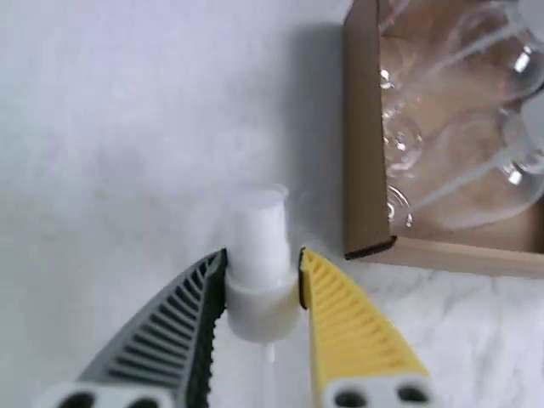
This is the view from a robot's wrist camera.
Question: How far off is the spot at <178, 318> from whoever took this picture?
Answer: 96 mm, roughly.

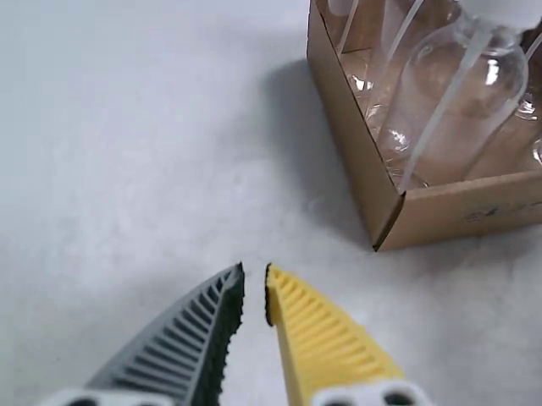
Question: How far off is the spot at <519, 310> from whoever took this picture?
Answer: 198 mm, roughly.

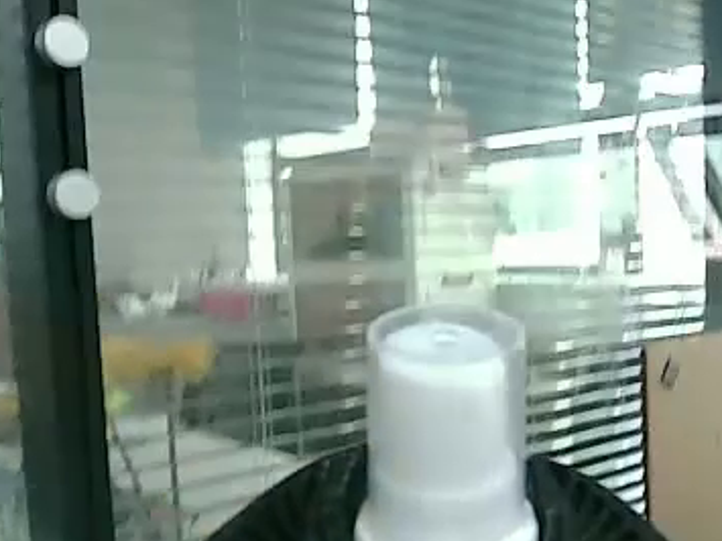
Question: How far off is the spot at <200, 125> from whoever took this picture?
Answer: 704 mm, roughly.

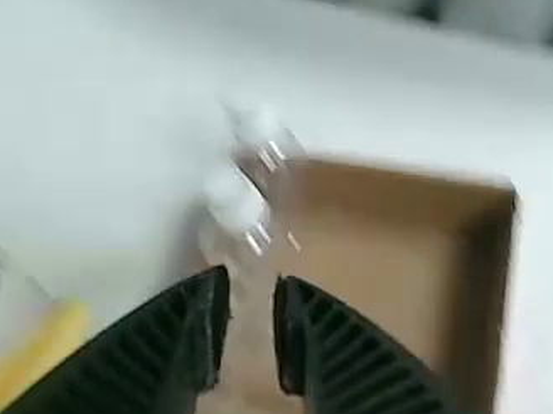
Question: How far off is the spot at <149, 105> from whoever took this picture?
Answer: 529 mm, roughly.

